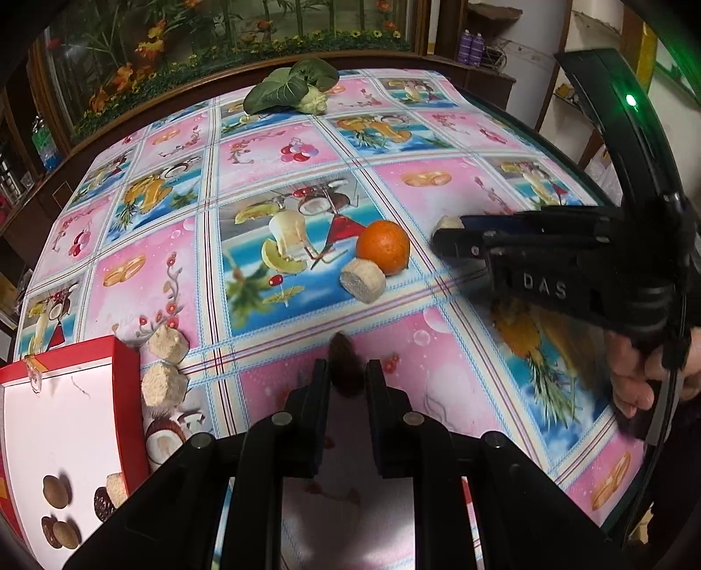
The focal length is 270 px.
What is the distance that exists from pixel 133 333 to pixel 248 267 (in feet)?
0.327

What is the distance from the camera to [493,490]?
47mm

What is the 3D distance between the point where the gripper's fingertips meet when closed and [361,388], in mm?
14

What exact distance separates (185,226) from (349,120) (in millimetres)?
248

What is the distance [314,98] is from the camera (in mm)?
290

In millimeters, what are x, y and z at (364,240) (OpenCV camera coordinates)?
(9, -32, 150)

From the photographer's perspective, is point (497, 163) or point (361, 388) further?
point (497, 163)

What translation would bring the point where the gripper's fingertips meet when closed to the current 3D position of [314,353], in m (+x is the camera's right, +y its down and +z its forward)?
(-0.017, -0.005, 0.012)

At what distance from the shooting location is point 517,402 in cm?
12.3

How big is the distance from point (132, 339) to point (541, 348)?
0.905ft

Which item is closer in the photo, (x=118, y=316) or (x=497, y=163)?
(x=118, y=316)

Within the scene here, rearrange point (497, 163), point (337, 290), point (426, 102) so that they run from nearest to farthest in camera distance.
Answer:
1. point (337, 290)
2. point (497, 163)
3. point (426, 102)

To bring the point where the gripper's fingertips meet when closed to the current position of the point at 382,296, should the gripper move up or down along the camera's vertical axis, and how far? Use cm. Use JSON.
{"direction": "up", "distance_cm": 3.5}

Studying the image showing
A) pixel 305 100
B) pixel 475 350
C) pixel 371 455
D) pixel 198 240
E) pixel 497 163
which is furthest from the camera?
pixel 305 100

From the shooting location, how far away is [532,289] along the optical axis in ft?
0.285

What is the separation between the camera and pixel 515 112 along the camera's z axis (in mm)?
1084

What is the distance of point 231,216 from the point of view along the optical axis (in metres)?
0.199

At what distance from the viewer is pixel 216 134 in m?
0.300

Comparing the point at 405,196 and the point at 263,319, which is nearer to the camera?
the point at 263,319

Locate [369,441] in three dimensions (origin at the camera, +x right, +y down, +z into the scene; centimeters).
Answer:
(1.1, 7.0, 11.7)

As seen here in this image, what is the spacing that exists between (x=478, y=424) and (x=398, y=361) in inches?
2.24

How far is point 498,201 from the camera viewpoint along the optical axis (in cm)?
21.6

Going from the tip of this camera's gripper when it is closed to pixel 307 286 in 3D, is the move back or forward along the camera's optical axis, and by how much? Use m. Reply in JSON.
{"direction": "forward", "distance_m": 0.034}

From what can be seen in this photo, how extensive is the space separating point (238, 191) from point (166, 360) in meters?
0.160

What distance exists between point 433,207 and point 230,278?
0.164 meters

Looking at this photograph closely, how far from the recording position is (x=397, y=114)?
32.1 cm

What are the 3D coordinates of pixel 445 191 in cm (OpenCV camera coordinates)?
(8.8, -9.4, 21.8)
